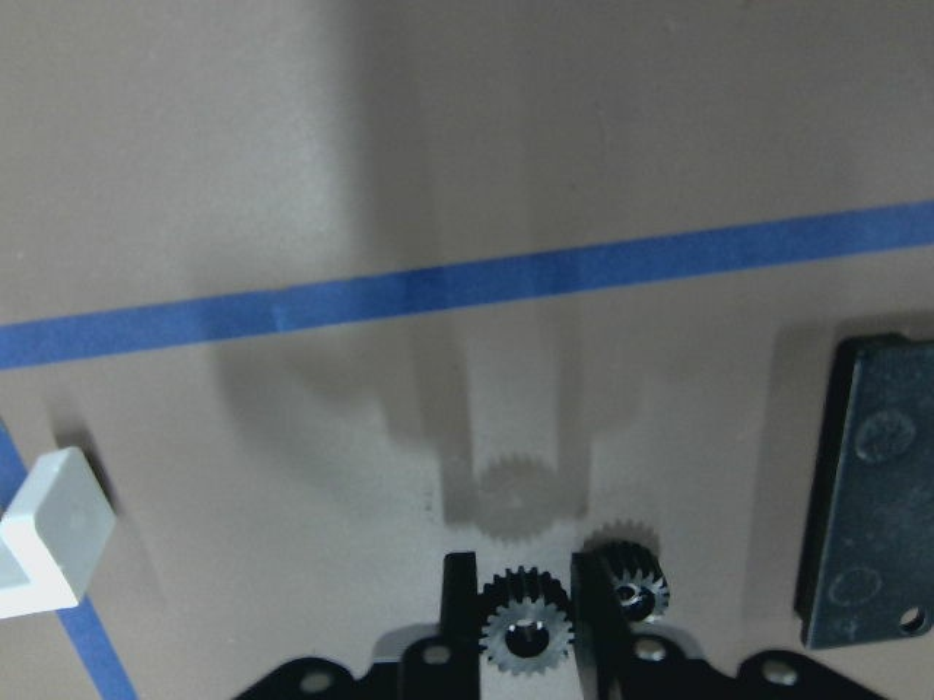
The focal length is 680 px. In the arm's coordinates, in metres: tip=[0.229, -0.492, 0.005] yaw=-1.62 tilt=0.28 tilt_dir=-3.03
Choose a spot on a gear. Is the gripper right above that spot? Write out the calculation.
Gear: pixel (527, 635)
Going straight down, the gripper lands at: (523, 595)
Gap right in the image ≈ 0.000 m
Gap up in the image ≈ -0.007 m
Image right, in the arm's axes = (cos(yaw), sin(yaw)) = (cos(-1.62), sin(-1.62)) = (-0.049, -0.999)
Image up, in the arm's axes = (-sin(yaw), cos(yaw)) = (0.999, -0.049)
Move = gap right · image right + gap up · image up = 0.000 · (-0.049, -0.999) + (-0.007) · (0.999, -0.049) = (-0.007, 0.000) m
Goal = tip + move = (0.229, -0.492) + (-0.007, 0.000) = (0.222, -0.492) m
Distance to move = √((-0.007)² + 0.000²) = 0.007 m
Lined up (within 0.02 m)? 0.007 < 0.02, so yes
